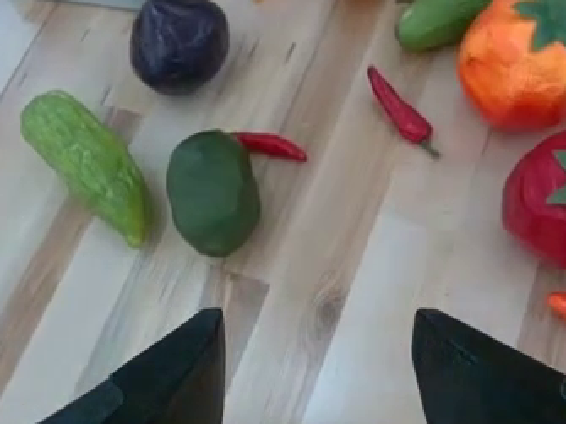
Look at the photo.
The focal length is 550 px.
[request] In a mirrored, selfie-style preview of this shot, which way from the red chili pepper @ 411,125 is the orange tomato @ 531,85: right or left?
[reply] Left
[request] Taking x to grow rightward, would the offset dx = x_object - x_centre for the red tomato @ 555,227 be negative or positive?
[reply] Positive
[request] A stop to keep the red chili pepper @ 411,125 from being dragged toward the gripper should go on which side of the red chili pepper @ 411,125, left or right, in the camera's view?
[reply] Left
[request] If the items were listed from top to bottom as they appear in the image, would the red tomato @ 555,227 come before the orange tomato @ 531,85?
[reply] No
[request] Would the red tomato @ 555,227 mostly fit inside a crop of the image's left half?
[reply] No
